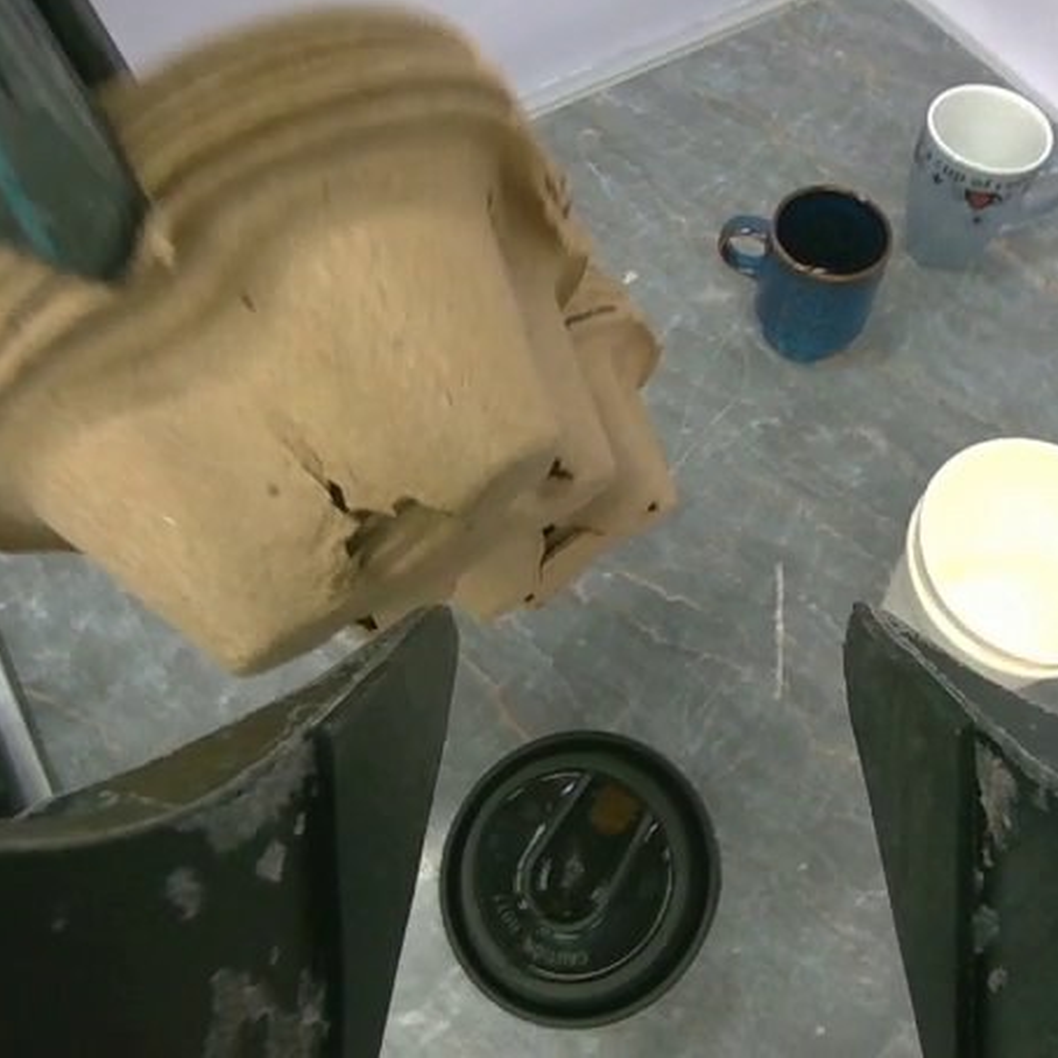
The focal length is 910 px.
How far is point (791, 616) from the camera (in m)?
0.45
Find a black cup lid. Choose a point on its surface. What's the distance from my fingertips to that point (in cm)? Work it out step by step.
Where the fingertips would meet: pixel (650, 628), depth ≈ 14.9 cm
Black cup lid: pixel (581, 849), depth ≈ 28.3 cm
Forward = object depth - fingertip depth = 28.3 - 14.9 = 13.4 cm
Right of the fingertips ≈ -2.3 cm
Down from the fingertips ≈ 8.8 cm
Distance = √(forward² + right² + down²) = √(13.4² + (-2.3)² + 8.8²) = 16.2 cm
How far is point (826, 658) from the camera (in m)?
0.44
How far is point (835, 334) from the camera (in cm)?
49.6
